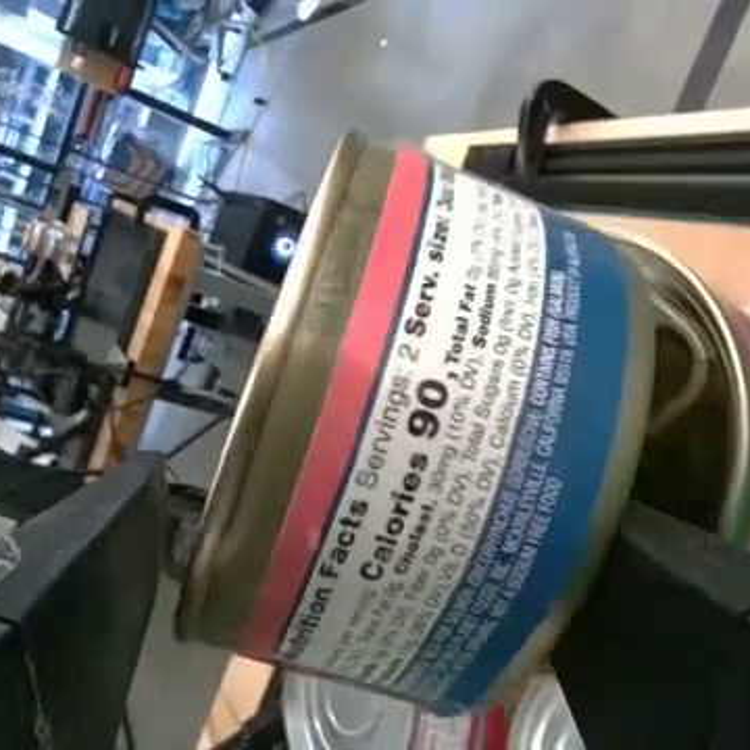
<question>Which vertical way does the arm shift, in its camera's picture, to aim straight at the held can at pixel 457,426?</question>
<answer>Up.</answer>
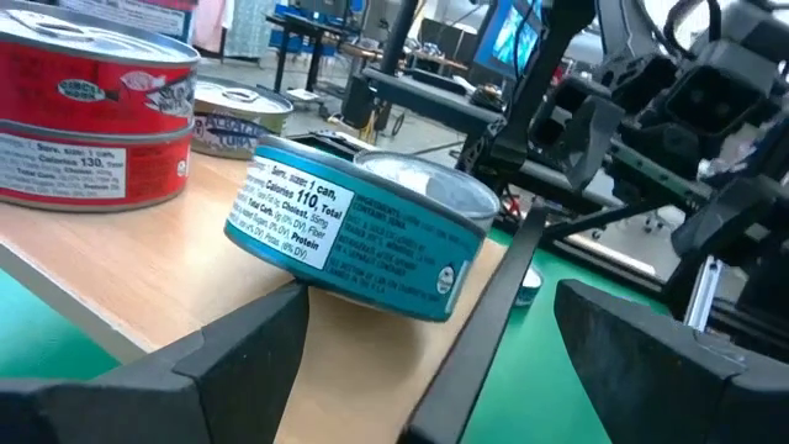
<question>Which vertical way does the arm shift, in its camera's picture, to aim straight at the teal can?</question>
<answer>Up.</answer>
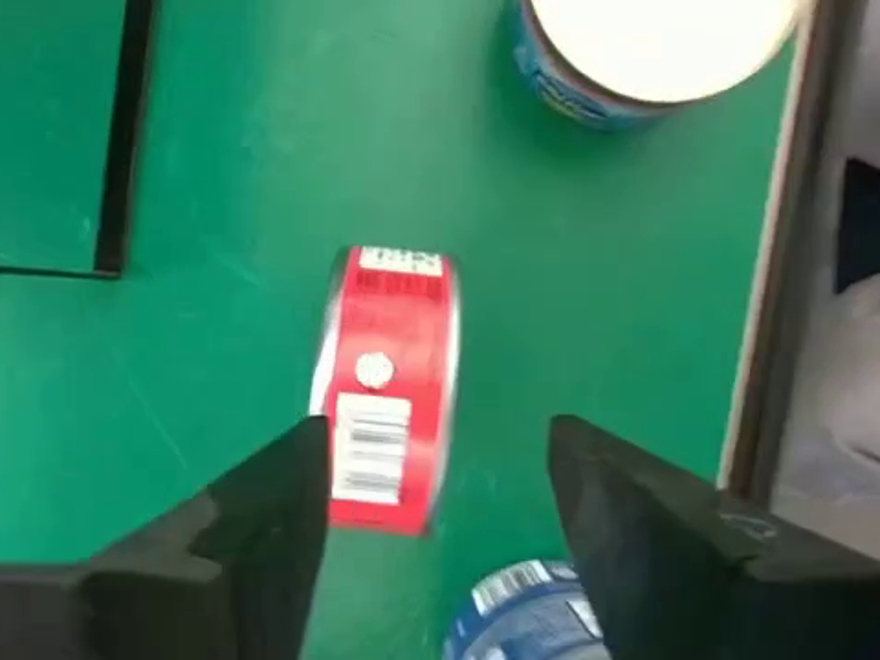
<question>Which vertical way does the arm shift, in its camera's picture, to aim straight at the blue-labelled can at pixel 530,615?</question>
<answer>Down.</answer>
